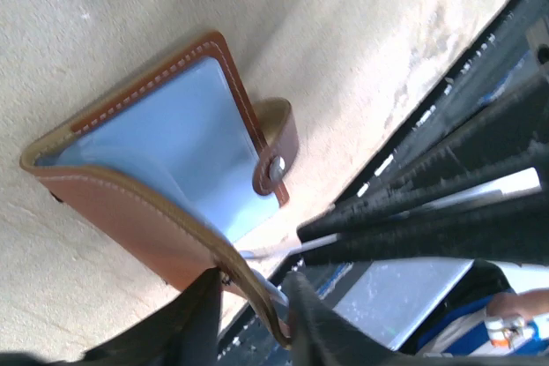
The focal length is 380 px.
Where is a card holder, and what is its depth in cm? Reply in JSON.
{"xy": [167, 162], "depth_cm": 14.3}
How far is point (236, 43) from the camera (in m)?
0.141
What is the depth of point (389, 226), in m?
0.093
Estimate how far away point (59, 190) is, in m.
0.115
